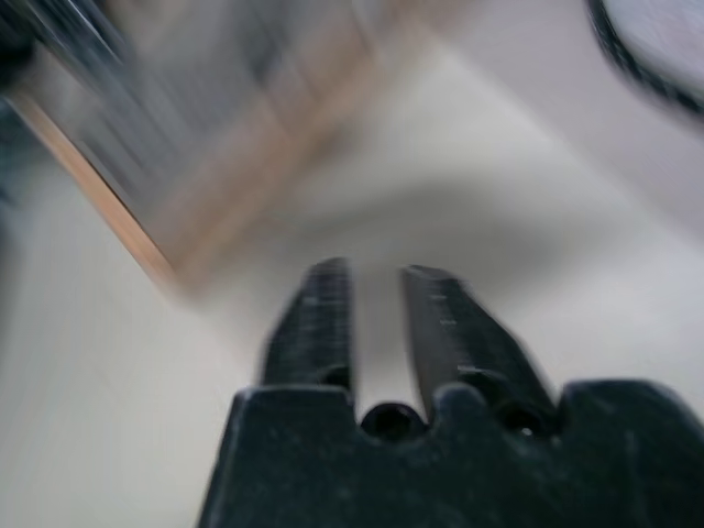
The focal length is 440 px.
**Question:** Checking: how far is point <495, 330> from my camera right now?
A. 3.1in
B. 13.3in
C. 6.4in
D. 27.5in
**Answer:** A

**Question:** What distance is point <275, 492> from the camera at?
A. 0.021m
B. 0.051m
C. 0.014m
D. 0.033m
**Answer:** B

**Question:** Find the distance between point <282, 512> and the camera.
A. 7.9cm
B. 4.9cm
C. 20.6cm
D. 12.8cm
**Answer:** B

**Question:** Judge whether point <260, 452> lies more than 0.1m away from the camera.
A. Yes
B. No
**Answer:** B

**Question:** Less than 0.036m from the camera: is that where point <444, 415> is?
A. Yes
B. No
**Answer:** B

